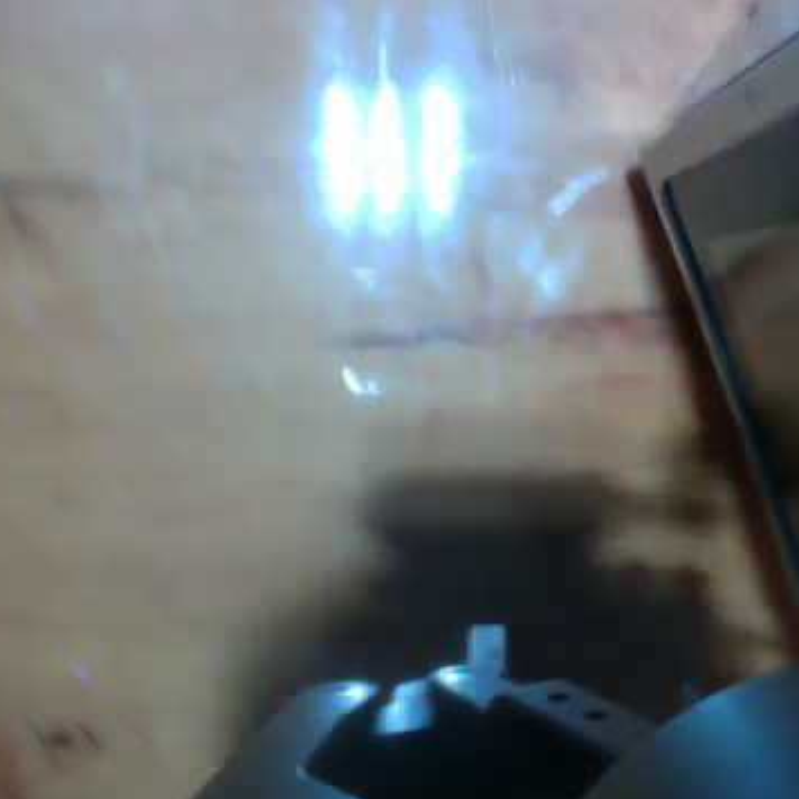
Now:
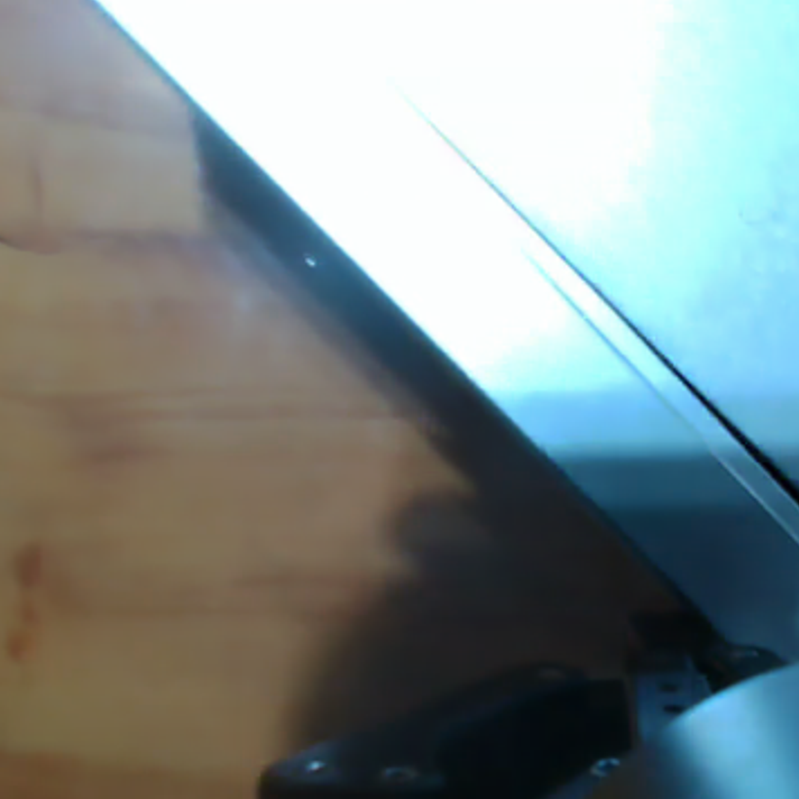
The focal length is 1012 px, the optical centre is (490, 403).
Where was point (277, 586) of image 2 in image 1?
[740, 653]
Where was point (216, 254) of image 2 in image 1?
[660, 327]
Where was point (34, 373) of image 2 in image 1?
[495, 465]
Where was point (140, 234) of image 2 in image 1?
[586, 316]
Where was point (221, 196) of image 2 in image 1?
[660, 268]
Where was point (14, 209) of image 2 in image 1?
[466, 307]
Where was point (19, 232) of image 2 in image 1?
[472, 328]
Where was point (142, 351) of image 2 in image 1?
[595, 431]
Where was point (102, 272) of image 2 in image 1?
[552, 358]
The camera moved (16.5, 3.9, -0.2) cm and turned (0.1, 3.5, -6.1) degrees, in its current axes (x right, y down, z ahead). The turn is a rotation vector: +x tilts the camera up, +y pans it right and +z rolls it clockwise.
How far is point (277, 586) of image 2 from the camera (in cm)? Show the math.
Same point in image 1: (740, 653)
Lens distortion: small
With the camera's turn undone = (740, 653) rotated by (-0.1, -3.5, 6.1) degrees = (648, 673)
Parallax in x = 648 - 277 = 371 px
Pixels from centre = 648 - 490 = 158 px
Depth = (focal length * move right - pixels from centre * move ahead) / parallax = (1012 * 16.5 - 158 * (-0.2)) / 371 = (16698 - (-31.6)) / 371 = 16729.6 / 371 = 45.1 cm
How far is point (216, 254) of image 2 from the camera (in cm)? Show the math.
Same point in image 1: (660, 327)
Lens distortion: small
With the camera's turn undone = (660, 327) rotated by (-0.1, -3.5, 6.1) degrees = (604, 344)
Parallax in x = 604 - 216 = 388 px
Pixels from centre = 604 - 490 = 114 px
Depth = (focal length * move right - pixels from centre * move ahead) / parallax = (1012 * 16.5 - 114 * (-0.2)) / 388 = (16698 - (-22.8)) / 388 = 16720.8 / 388 = 43.1 cm
